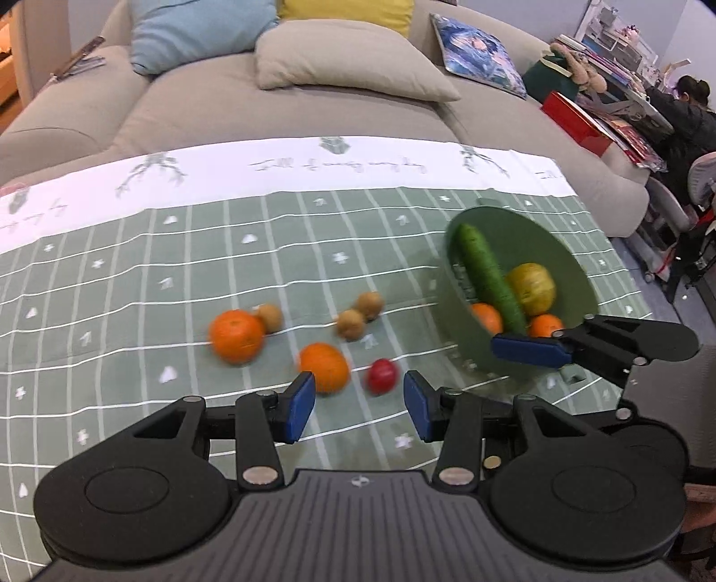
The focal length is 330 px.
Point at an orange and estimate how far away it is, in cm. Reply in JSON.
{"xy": [237, 334], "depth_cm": 25.5}
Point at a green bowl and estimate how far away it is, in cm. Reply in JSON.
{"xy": [515, 239], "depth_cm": 36.4}
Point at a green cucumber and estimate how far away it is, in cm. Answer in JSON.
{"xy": [481, 265], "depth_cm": 32.3}
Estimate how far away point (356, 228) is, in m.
0.39
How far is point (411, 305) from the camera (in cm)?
34.5
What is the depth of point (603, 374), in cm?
14.4
